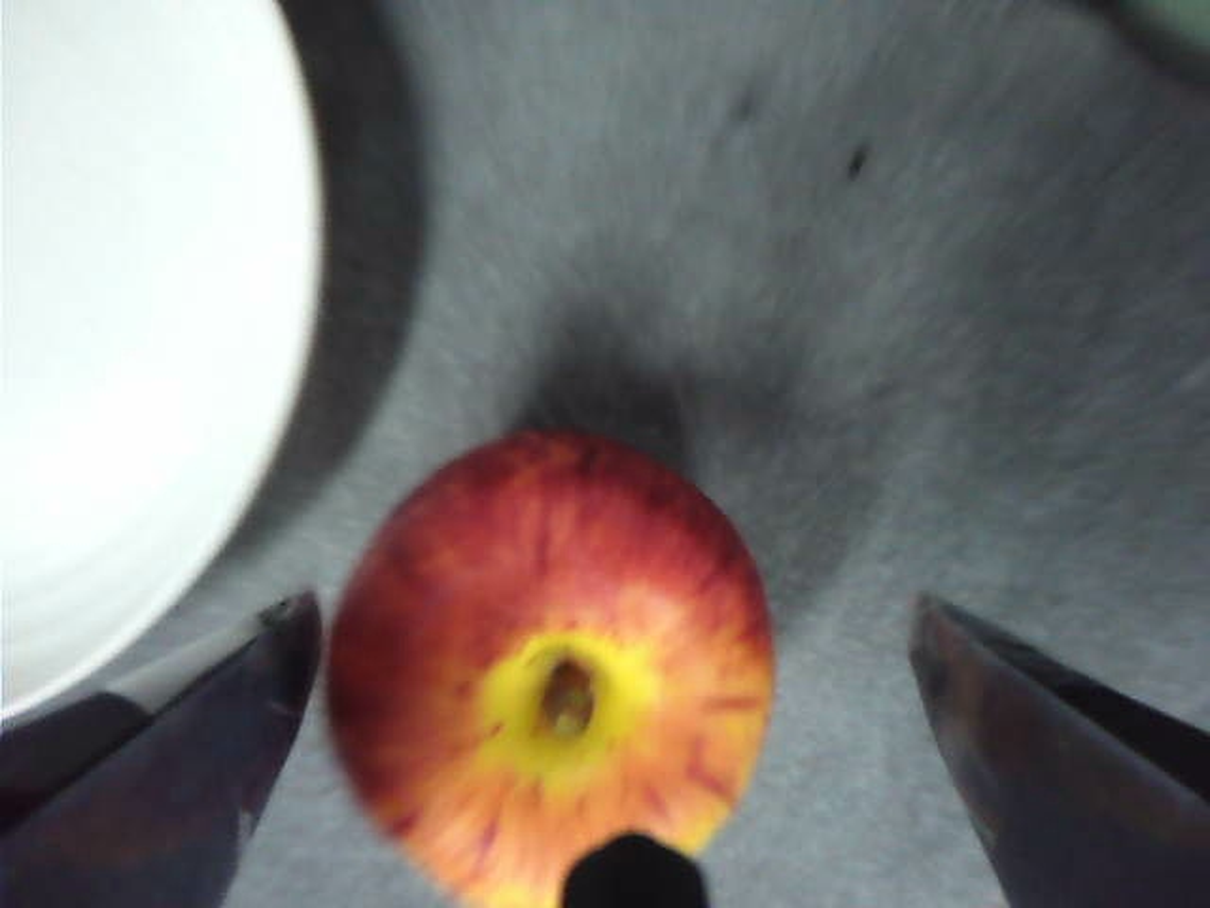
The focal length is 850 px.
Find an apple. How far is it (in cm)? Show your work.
Position in the image: (553, 651)
Edges: (336, 744), (759, 584)
Apparent span = √((759 − 336)² + (744 − 584)²) = 452 px
True span ≈ 6.3 cm
Depth = focal length × true span / apparent span = 850 × 6.3 / 452 = 11.8 cm
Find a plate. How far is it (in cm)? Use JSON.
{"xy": [161, 171], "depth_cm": 16.5}
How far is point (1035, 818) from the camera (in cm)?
10.2
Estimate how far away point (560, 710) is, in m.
0.121
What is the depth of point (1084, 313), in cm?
17.1
